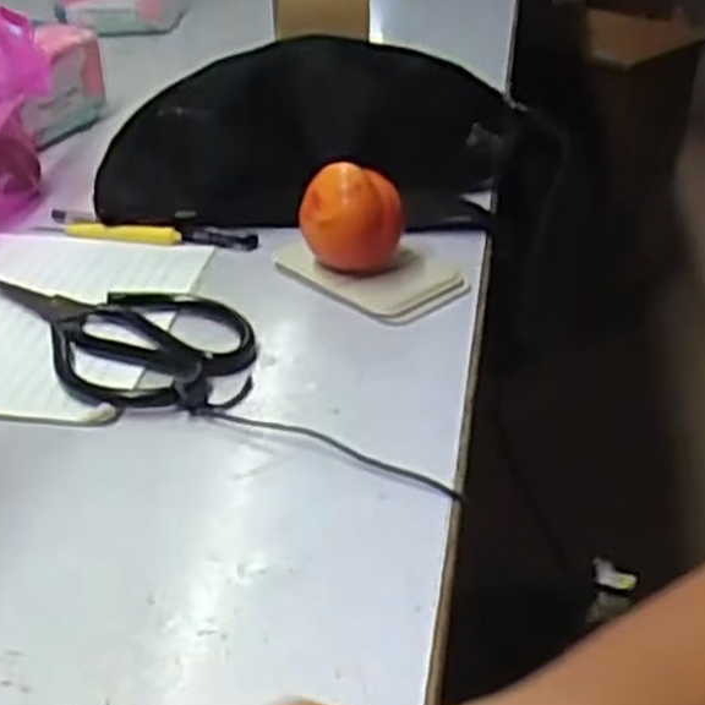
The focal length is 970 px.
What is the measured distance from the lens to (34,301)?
0.542 meters

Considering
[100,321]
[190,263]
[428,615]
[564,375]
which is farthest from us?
[564,375]

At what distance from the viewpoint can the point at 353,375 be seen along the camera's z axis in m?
0.492

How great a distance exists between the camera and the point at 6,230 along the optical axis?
0.628 meters

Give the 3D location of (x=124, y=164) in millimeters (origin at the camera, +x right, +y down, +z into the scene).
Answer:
(-146, -119, 622)

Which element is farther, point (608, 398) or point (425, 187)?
point (608, 398)

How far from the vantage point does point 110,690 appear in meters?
0.323

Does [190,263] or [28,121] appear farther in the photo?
[28,121]

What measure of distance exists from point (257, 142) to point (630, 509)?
164.5 cm

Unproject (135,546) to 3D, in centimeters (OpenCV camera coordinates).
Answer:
(-8.9, 7.9, 38.6)

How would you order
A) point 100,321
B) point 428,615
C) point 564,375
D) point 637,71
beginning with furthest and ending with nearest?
point 564,375
point 637,71
point 100,321
point 428,615

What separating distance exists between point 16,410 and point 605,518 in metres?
1.771

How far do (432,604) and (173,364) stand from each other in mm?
194

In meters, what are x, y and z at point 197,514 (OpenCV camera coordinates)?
(-0.065, 0.068, 0.399)

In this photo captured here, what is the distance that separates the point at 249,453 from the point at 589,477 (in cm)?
171.7

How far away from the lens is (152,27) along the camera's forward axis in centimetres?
104.4

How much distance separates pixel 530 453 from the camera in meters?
2.018

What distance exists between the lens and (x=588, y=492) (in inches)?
80.37

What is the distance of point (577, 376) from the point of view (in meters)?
2.058

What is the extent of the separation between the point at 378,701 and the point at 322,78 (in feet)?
1.362

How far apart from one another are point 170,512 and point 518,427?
66.49 inches

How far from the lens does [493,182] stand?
0.672 m

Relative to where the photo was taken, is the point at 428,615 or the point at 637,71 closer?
the point at 428,615
